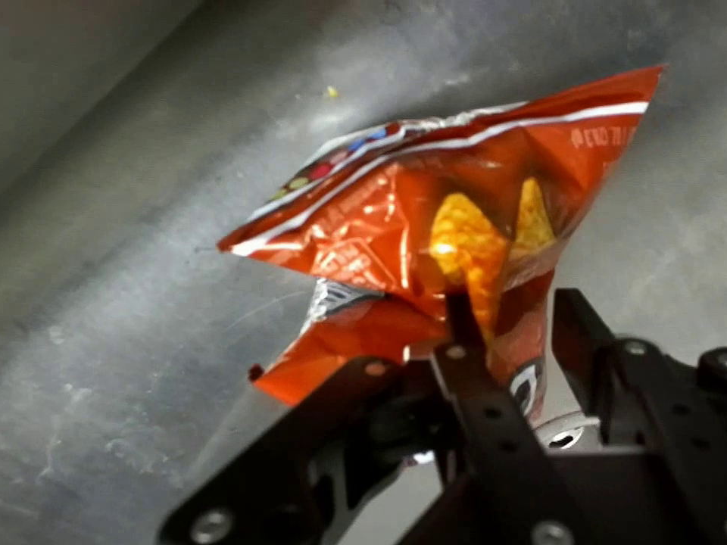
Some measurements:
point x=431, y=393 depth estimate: 118 mm.
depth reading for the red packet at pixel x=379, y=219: 151 mm.
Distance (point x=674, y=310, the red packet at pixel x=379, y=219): 159 mm.
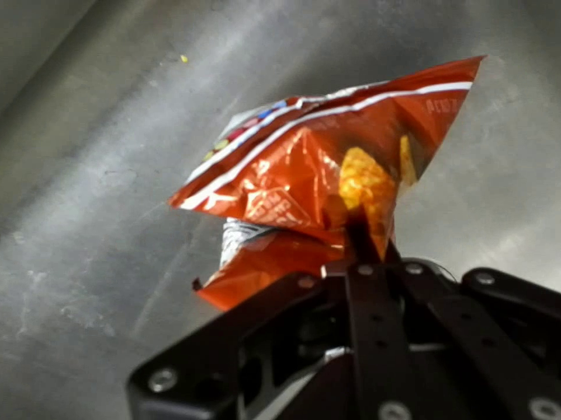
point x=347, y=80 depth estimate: 234 mm.
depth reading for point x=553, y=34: 236 mm.
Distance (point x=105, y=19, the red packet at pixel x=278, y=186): 130 mm.
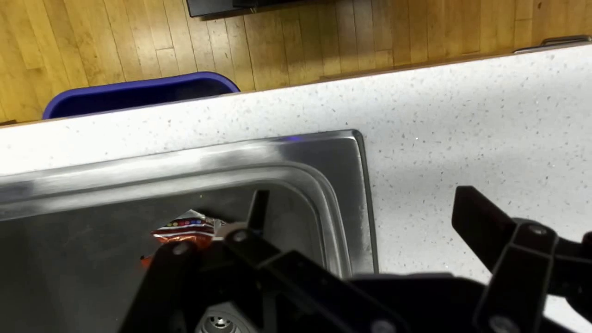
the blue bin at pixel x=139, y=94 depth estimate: 679 mm.
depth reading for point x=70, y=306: 470 mm.
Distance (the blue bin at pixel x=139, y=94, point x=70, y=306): 397 mm.
